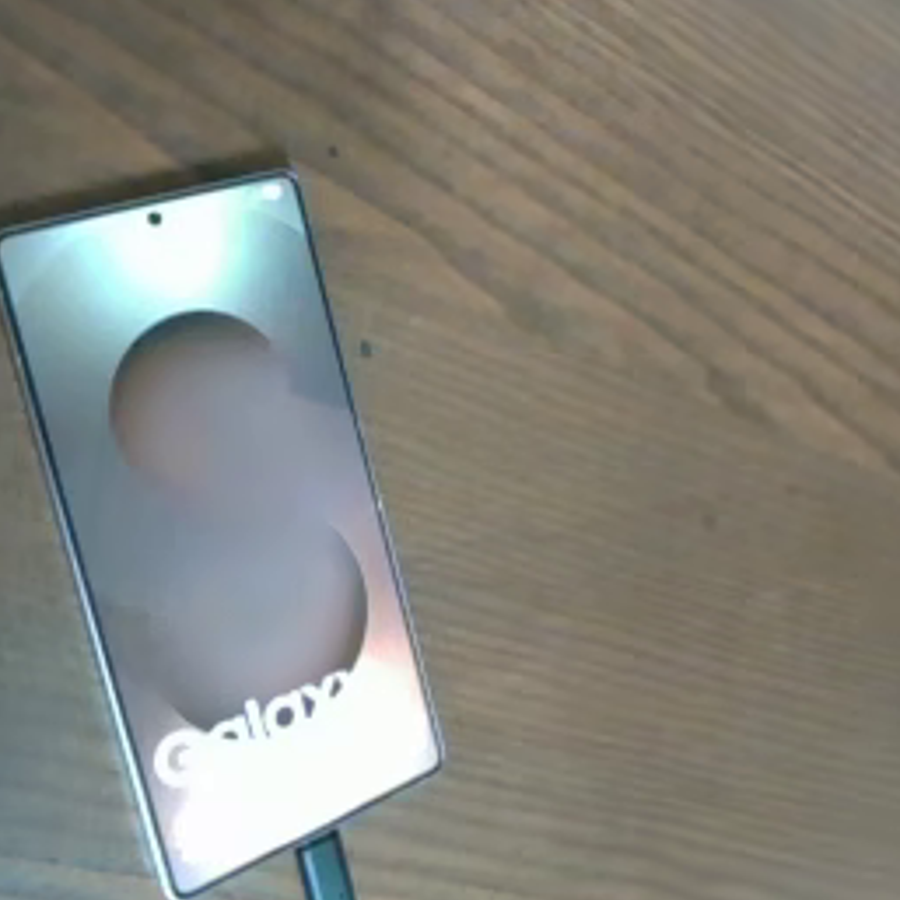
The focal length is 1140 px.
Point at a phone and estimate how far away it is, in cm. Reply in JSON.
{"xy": [218, 509], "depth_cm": 27.3}
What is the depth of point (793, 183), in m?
0.394
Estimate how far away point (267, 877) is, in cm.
28.4
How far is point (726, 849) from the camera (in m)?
0.361
